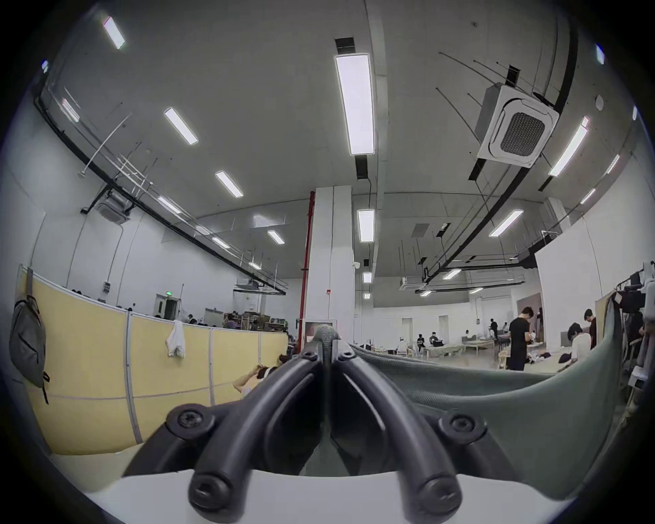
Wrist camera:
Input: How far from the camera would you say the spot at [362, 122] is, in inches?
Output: It's roughly 64.2 in from the lens.
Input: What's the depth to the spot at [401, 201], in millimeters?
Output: Its depth is about 5420 mm.
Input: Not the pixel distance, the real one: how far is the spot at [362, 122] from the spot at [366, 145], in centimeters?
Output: Just about 31.4 cm.
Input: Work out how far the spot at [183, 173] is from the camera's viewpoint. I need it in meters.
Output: About 4.402 m from the camera.
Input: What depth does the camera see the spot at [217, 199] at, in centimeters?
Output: The camera is 570.2 cm from the spot at [217, 199].
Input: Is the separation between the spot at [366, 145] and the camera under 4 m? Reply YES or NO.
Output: YES.
